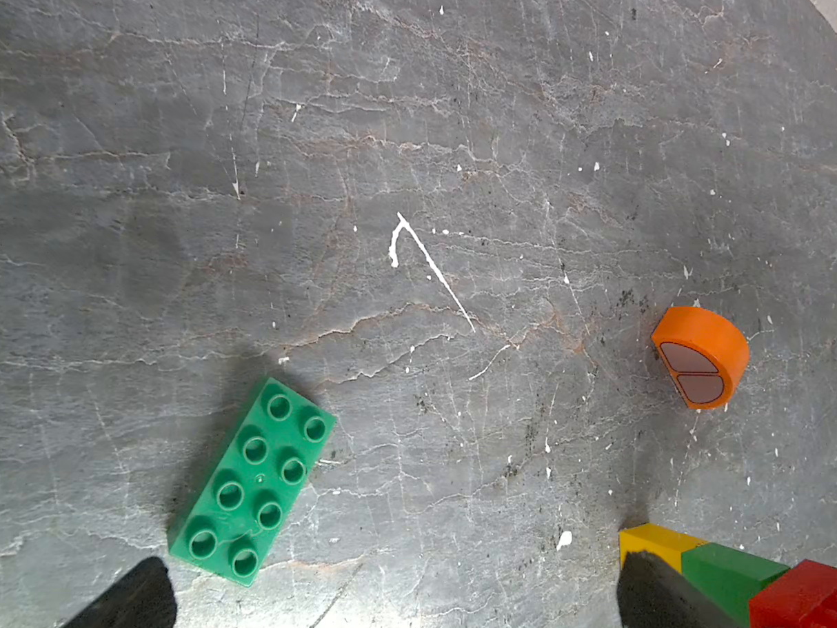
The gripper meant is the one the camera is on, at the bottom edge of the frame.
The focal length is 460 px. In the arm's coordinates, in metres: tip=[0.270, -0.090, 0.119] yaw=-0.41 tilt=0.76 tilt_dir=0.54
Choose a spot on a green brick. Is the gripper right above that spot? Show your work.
Green brick: at (225, 535)
Where the gripper would land: (286, 501)
Gap right in the image ≈ -0.021 m
Gap up in the image ≈ -0.009 m
Image right, in the arm's axes = (cos(yaw), sin(yaw)) = (cos(-0.41), sin(-0.41)) = (0.917, -0.399)
Image up, in the arm's axes = (-sin(yaw), cos(yaw)) = (0.399, 0.917)
Move = gap right × image right + gap up × image up = -0.021 × (0.917, -0.399) + (-0.009) × (0.399, 0.917) = (-0.023, 0.000) m
New position = tip + move = (0.270, -0.090) + (-0.023, 0.000) = (0.247, -0.090) m
Length of the move = √((-0.023)² + 0.000²) = 0.023 m
Lined up (within 0.02 m)? 0.023 ≥ 0.02, so no
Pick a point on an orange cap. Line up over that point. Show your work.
Orange cap: at (702, 348)
Where the gripper would land: (286, 501)
Gap right in the image ≈ 0.262 m
Gap up in the image ≈ 0.062 m
Image right, in the arm's axes = (cos(yaw), sin(yaw)) = (cos(-0.41), sin(-0.41)) = (0.917, -0.399)
Image up, in the arm's axes = (-sin(yaw), cos(yaw)) = (0.399, 0.917)
Move = gap right × image right + gap up × image up = 0.262 × (0.917, -0.399) + 0.062 × (0.399, 0.917) = (0.265, -0.048) m
New position = tip + move = (0.270, -0.090) + (0.265, -0.048) = (0.535, -0.138) m
Length of the move = √(0.265² + (-0.048)²) = 0.269 m
Lined up before moving (within 0.02 m)? 0.269 ≥ 0.02, so no
